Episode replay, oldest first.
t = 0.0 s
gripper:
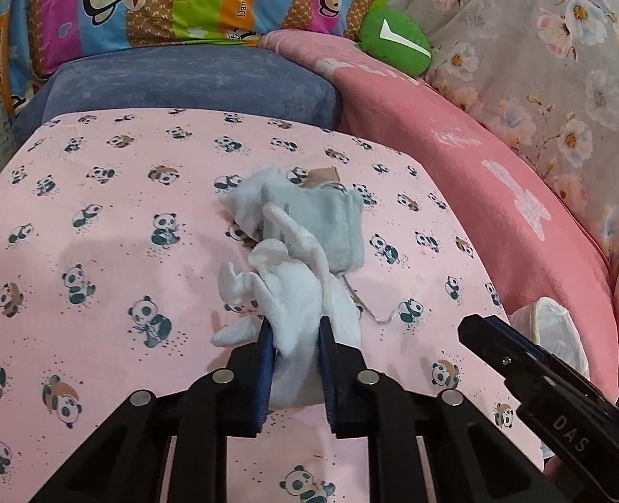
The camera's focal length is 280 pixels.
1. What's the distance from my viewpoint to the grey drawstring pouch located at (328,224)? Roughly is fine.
Roughly 8 inches
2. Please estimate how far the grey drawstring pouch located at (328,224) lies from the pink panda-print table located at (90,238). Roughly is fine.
Roughly 8 inches
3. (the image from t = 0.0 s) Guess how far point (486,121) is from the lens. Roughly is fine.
Roughly 35 inches
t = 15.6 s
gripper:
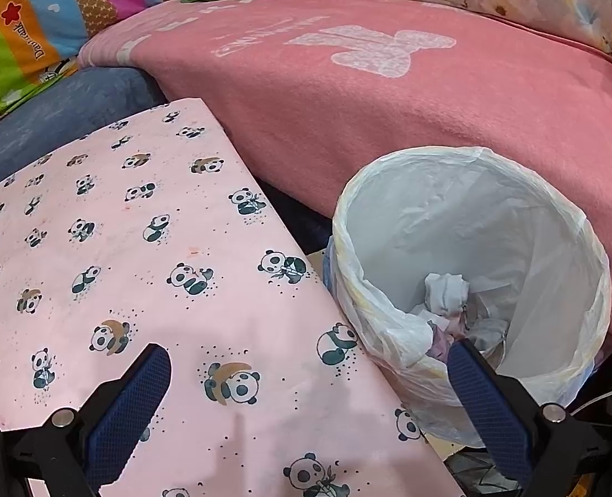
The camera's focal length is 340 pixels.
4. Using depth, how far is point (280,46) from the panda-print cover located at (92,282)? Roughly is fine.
Roughly 16 inches
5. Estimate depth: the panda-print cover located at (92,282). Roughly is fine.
Roughly 10 inches
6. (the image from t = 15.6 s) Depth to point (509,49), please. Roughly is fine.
Roughly 18 inches
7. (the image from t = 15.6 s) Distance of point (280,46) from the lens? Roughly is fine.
Roughly 18 inches
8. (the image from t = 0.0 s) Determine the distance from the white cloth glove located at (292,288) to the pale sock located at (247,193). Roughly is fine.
Roughly 5 inches
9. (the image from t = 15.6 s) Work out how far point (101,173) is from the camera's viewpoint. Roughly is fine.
Roughly 14 inches
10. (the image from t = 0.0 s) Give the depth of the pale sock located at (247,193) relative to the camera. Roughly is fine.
Roughly 8 inches
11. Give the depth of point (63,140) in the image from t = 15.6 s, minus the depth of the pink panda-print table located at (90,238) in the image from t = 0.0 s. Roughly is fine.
15 inches
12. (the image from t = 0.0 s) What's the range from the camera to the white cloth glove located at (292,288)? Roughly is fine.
Roughly 5 inches
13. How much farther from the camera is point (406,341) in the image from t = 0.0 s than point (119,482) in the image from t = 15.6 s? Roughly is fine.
3 inches
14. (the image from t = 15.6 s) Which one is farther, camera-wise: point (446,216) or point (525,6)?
Point (525,6)
